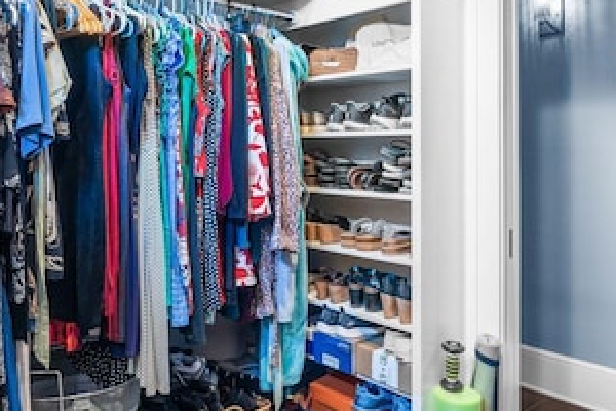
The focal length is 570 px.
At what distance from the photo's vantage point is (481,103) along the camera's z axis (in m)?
1.87

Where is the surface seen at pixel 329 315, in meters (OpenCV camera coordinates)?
(0.07, 0.39, 2.18)

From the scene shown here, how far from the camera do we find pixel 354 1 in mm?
1924

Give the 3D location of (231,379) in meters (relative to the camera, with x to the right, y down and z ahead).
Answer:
(-0.28, 0.60, 2.10)

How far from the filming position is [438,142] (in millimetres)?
1814

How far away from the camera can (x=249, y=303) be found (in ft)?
6.25

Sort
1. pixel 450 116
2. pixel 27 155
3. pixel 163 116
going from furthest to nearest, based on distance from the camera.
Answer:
pixel 450 116
pixel 163 116
pixel 27 155

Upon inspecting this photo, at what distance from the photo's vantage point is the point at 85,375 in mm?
1749

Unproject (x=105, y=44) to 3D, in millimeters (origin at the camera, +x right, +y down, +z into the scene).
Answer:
(-526, -421, 1426)

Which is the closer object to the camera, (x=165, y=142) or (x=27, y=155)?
(x=27, y=155)

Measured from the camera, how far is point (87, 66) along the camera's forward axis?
1.40 m

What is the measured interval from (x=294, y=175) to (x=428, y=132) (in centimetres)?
44

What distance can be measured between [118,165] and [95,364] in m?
0.68

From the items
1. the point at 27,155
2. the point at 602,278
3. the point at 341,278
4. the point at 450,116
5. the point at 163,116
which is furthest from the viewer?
the point at 602,278

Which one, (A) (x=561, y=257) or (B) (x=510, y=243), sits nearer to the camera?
(B) (x=510, y=243)

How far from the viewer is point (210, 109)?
1.65m

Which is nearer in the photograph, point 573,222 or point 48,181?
point 48,181

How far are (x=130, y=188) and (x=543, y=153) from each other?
2087mm

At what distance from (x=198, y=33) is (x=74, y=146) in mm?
495

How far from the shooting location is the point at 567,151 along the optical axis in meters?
2.72

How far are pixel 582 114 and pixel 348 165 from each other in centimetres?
124

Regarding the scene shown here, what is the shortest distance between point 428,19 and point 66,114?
3.55ft

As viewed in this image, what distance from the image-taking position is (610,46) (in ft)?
8.27
